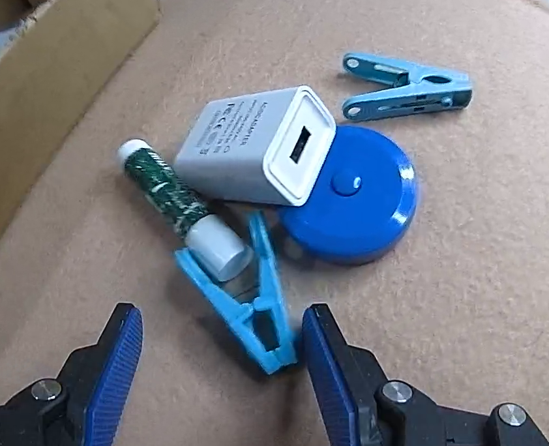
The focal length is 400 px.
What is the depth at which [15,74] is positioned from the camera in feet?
0.438

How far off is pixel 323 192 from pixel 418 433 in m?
0.085

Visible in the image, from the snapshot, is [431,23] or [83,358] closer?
[83,358]

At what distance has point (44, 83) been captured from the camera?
151mm

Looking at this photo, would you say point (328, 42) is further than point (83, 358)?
Yes

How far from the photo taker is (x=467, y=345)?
0.392 feet

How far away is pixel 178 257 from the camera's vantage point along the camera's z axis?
0.422 ft

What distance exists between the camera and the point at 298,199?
0.123 m

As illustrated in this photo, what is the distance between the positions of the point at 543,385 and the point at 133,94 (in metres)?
0.220

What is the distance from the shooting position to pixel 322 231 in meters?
0.129

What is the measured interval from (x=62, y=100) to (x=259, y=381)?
0.153 m

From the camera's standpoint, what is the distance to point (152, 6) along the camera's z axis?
0.641 feet

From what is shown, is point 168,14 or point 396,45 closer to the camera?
point 396,45

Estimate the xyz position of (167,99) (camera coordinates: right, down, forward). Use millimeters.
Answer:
(-51, -59, 182)

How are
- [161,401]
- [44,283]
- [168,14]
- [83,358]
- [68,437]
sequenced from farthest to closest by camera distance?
[168,14], [44,283], [161,401], [83,358], [68,437]

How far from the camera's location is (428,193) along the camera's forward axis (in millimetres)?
142

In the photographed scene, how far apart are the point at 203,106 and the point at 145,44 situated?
0.067 metres

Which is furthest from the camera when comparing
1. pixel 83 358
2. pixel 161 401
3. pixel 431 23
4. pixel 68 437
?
pixel 431 23

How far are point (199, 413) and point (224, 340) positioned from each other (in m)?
0.028

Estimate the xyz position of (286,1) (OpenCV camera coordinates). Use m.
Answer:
(0.010, -0.121, 0.198)

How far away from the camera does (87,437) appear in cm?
6.4

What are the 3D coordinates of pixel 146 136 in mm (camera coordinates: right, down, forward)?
(-58, -40, 175)

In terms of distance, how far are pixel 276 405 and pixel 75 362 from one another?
67 mm
